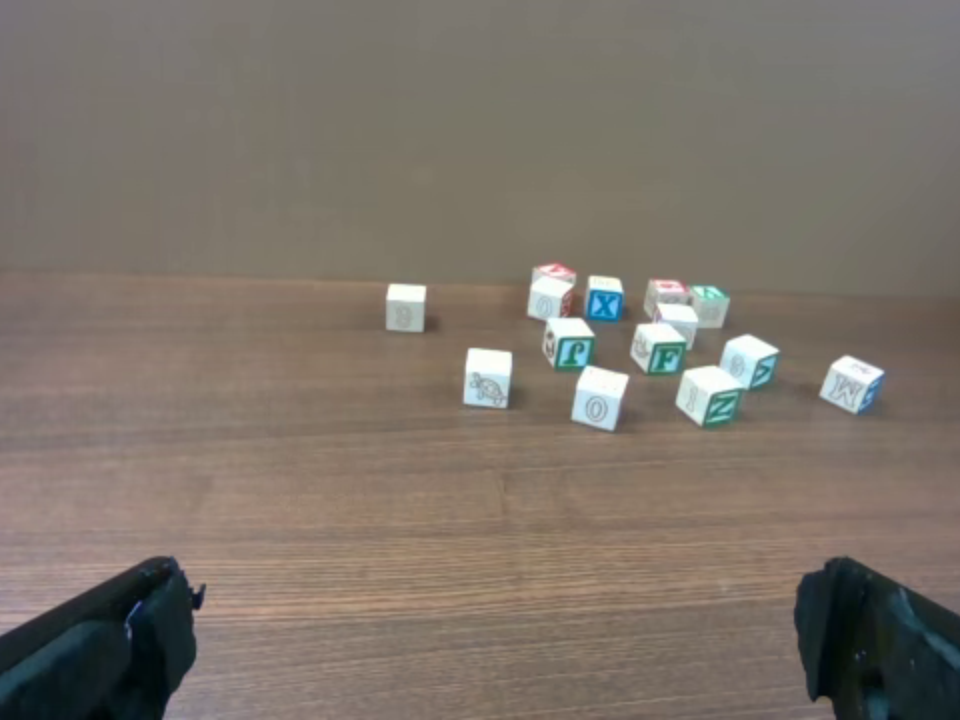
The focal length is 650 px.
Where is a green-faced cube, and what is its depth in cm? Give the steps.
Pixel: (709, 399)
Endpoints: (699, 425), (718, 368)
Span in pixels = sqrt((718 - 699)^2 + (425 - 368)^2) = 60 px
Physical span ≈ 4.3 cm
Depth = focal length * physical span / span in pixels = 650 * 4.3 / 60 = 46.6 cm
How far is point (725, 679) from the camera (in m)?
0.28
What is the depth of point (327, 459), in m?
0.39
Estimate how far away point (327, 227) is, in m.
0.60
